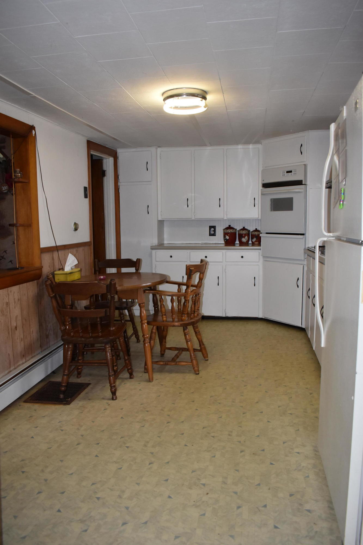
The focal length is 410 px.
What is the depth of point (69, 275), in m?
3.22
